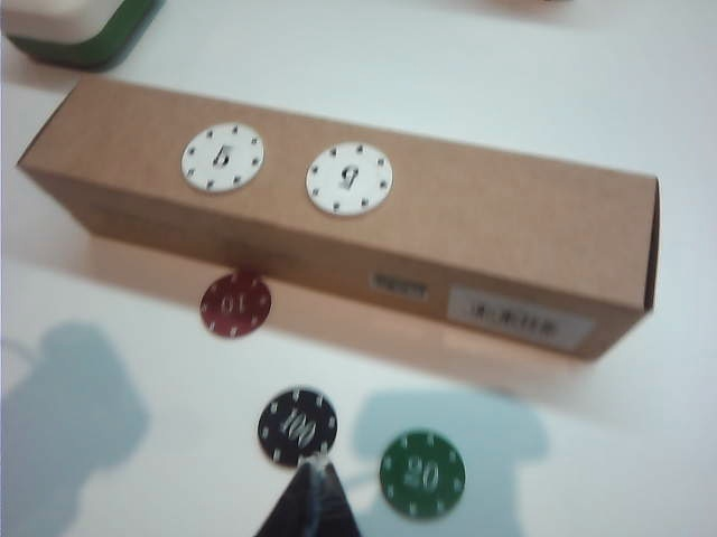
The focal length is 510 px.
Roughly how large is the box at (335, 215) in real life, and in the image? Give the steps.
Physical size ≈ 29.0 cm
Endpoints: (22, 160), (655, 273)
Size in the image = sqrt((655 - 22)^2 + (273 - 160)^2) = 643 px
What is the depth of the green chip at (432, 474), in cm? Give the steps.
Physical size ≈ 3.8 cm
Endpoints: (380, 474), (464, 474)
Size in the image = 464 - 380 = 84 px
Distance = focal length * physical size / size in the image = 510 * 3.8 / 84 = 23.1 cm
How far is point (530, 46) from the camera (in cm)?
33.8
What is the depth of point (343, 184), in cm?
22.3
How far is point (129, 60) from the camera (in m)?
0.371
